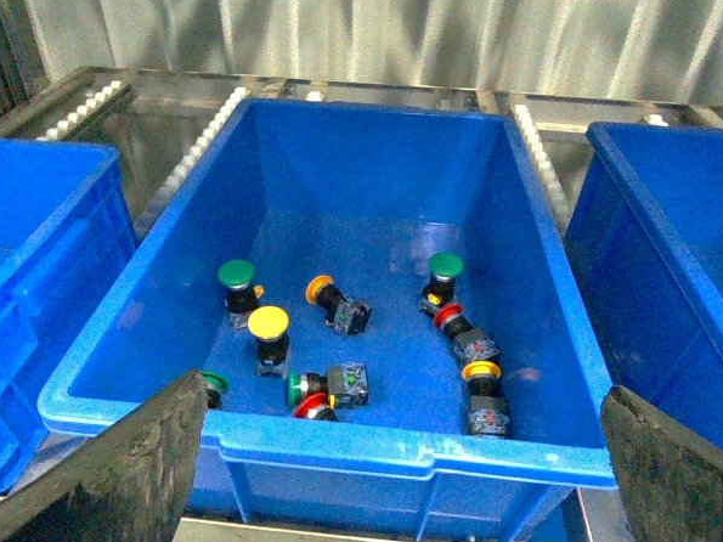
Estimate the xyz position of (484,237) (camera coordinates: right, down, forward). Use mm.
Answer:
(167, -45, 662)

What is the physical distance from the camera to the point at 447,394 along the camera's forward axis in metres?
0.500

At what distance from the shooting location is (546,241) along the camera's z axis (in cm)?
44.1

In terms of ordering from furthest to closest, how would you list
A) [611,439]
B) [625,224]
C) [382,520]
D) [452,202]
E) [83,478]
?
[452,202], [625,224], [382,520], [611,439], [83,478]

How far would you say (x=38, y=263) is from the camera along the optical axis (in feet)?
1.359

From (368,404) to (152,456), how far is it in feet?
1.391

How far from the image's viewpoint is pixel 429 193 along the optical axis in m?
0.735

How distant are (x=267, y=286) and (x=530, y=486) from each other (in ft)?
1.354

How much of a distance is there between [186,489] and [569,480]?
24.6cm

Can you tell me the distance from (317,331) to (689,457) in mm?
503

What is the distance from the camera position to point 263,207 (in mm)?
736

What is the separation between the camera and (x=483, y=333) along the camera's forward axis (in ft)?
1.738

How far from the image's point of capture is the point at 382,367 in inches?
20.72

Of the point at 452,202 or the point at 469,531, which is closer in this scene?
the point at 469,531

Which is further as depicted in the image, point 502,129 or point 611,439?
point 502,129

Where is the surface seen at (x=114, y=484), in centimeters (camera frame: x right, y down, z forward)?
(-3.5, 3.1, 6.8)

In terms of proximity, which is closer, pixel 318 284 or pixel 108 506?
pixel 108 506

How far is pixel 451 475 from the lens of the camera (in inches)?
11.97

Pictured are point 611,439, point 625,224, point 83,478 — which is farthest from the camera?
point 625,224

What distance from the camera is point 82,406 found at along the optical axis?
0.923ft

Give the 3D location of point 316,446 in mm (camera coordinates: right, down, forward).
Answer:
(-25, 99, 270)

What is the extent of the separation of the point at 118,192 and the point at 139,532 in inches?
20.71
